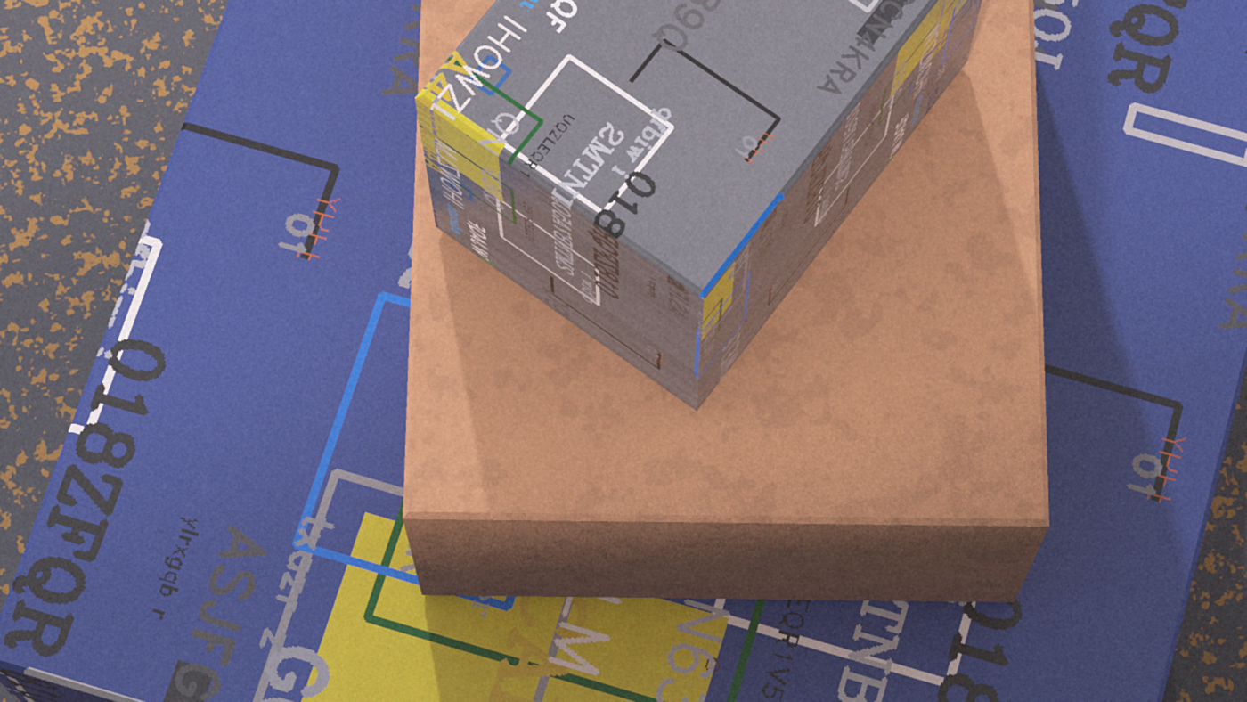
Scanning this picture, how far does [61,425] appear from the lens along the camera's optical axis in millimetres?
624

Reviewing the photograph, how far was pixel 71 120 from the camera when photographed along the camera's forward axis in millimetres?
644

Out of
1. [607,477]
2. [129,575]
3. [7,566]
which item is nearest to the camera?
[607,477]

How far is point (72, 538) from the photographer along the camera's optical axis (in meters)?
0.48

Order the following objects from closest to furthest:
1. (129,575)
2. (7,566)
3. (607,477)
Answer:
(607,477) → (129,575) → (7,566)

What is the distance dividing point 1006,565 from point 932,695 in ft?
0.09

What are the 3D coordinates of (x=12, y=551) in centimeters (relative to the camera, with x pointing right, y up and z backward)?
(-11.7, -3.8, -61.6)

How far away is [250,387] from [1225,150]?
6.09 inches

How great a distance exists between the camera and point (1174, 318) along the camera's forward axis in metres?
0.49

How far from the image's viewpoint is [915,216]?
0.45 metres

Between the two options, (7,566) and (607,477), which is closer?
(607,477)

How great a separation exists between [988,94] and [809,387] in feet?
0.17

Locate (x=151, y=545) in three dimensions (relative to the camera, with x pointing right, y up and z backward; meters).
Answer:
(-0.070, -0.029, -0.480)

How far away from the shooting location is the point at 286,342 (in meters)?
0.49

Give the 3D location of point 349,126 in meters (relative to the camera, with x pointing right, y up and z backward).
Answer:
(-0.043, 0.035, -0.501)

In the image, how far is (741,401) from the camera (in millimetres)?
441

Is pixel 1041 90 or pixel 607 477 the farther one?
pixel 1041 90

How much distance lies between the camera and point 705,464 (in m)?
0.44

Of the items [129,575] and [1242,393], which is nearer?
[129,575]

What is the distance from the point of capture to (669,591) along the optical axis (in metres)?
0.47

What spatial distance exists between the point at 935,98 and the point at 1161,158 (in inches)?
2.44

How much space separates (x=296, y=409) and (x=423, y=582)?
0.04 metres

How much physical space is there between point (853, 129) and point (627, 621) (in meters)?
0.10
